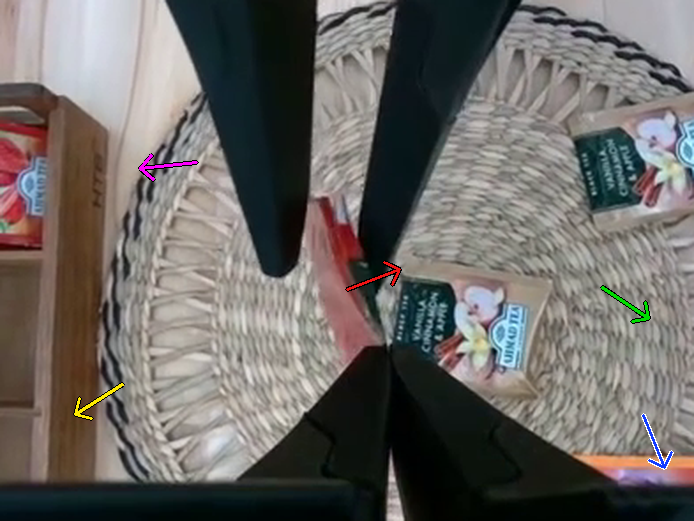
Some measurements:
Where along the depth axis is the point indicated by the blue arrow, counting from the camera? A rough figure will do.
about 29 centimeters
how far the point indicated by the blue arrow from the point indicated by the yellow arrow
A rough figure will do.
about 31 centimeters
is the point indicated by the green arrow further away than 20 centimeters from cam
yes
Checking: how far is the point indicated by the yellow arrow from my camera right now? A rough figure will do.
about 29 centimeters
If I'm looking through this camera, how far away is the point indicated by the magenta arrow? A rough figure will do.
about 33 centimeters
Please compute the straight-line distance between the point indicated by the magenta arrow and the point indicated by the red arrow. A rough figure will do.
about 16 centimeters
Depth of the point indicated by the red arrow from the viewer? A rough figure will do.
about 31 centimeters
